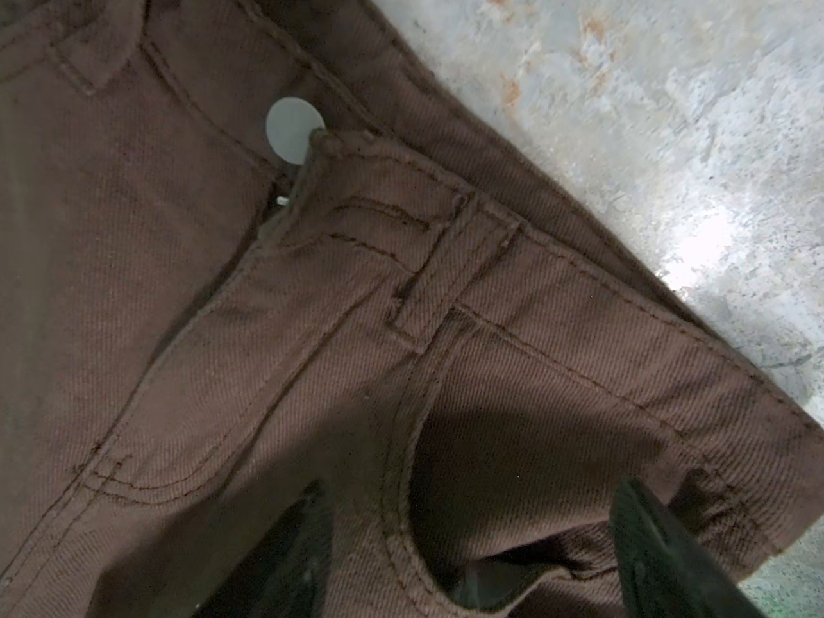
the pale round button at [294, 116]_width:
1.5 centimeters.
the fabric at [131, 352] distance from the waistband at [374, 197]:
10.7 centimeters.
